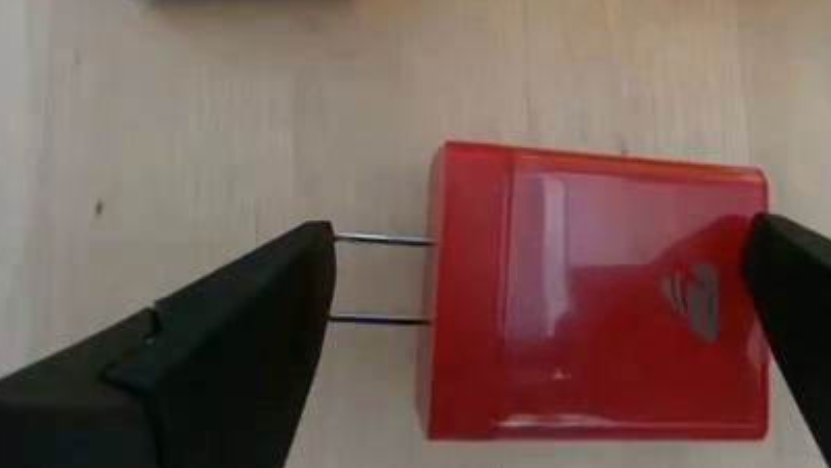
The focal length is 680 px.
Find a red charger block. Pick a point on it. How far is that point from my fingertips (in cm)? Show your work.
Where the fingertips would meet: at (551, 250), depth ≈ 10.9 cm
Red charger block: at (593, 340), depth ≈ 10.1 cm
Ahead = object depth - fingertip depth = 10.1 - 10.9 = -0.8 cm
Right of the fingertips ≈ 0.5 cm
Down from the fingertips ≈ 1.2 cm
Total distance = sqrt(ahead^2 + right^2 + down^2) = sqrt((-0.8)^2 + 0.5^2 + 1.2^2) = 1.5 cm
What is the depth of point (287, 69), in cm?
12.8
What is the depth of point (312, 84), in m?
0.128
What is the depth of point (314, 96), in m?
0.128
